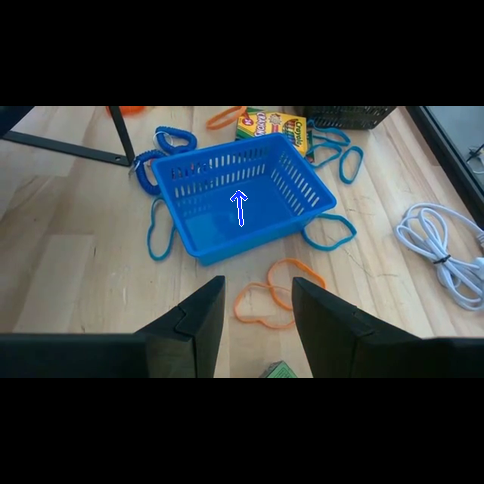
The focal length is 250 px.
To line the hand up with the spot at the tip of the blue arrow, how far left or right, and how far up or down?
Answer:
13 mm to the left; 8 mm up.
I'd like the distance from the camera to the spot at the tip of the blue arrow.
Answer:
About 301 mm.
